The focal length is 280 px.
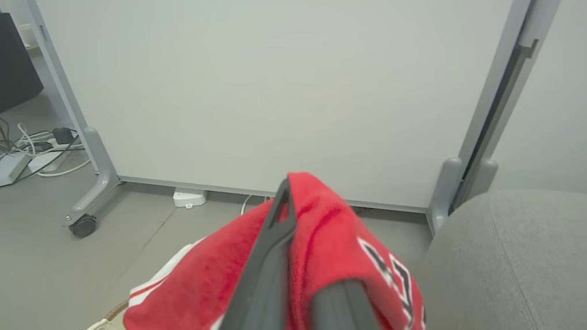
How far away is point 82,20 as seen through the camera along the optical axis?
0.603 metres

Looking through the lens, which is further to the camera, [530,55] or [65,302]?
[65,302]

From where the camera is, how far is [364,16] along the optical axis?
503mm

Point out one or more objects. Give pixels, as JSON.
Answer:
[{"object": "cloth", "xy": [338, 236]}]

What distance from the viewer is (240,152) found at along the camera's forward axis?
725 mm

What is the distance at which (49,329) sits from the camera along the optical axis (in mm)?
554

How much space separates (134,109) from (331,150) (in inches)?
19.82

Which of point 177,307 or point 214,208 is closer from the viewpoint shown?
point 177,307

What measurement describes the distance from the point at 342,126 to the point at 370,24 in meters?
0.213

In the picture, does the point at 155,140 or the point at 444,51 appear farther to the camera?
the point at 155,140

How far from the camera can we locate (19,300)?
1.994ft

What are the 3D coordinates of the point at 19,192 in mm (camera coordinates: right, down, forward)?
(-926, 93, 927)

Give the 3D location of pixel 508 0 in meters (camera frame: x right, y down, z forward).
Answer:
(0.360, -0.277, 0.444)

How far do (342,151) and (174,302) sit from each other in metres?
0.581

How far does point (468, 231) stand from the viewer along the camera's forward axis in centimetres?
36.3

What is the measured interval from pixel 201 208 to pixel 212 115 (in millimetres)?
316

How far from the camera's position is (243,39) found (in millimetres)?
566

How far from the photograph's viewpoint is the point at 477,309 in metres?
0.287
